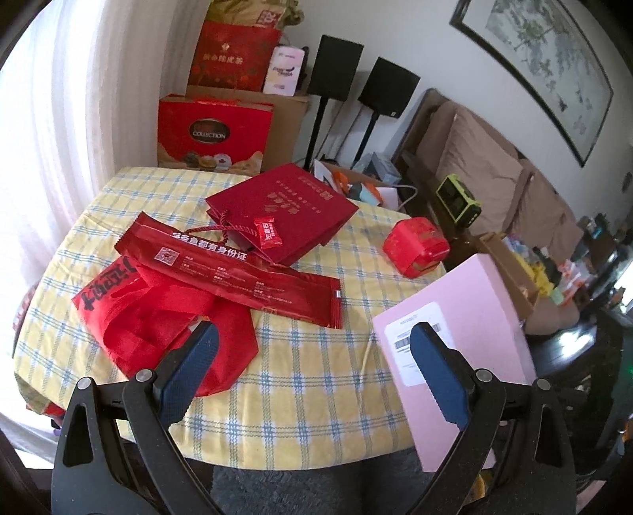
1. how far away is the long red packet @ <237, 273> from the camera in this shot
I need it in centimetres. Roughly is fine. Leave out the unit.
24
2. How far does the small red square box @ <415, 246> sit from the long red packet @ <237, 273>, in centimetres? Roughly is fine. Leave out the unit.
23
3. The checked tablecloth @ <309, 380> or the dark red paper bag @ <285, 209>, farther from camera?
dark red paper bag
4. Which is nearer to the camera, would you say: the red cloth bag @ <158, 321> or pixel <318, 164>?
red cloth bag @ <158, 321>
